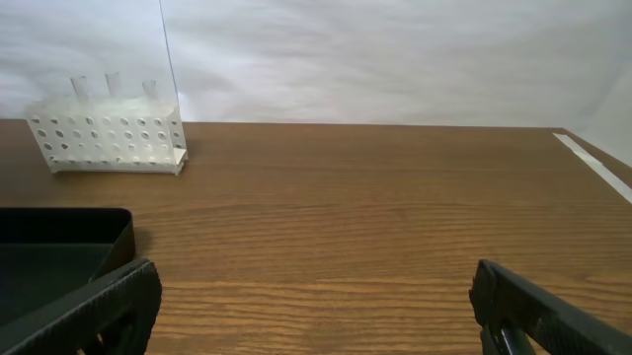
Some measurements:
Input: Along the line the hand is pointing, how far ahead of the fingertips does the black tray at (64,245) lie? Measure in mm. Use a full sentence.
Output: The forward offset of the black tray at (64,245) from the gripper's fingertips along the gripper's pointing direction is 151 millimetres.
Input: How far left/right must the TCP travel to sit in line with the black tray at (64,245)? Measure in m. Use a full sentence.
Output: Relative to the jaws, the side-to-side position of the black tray at (64,245) is 0.268 metres to the left.
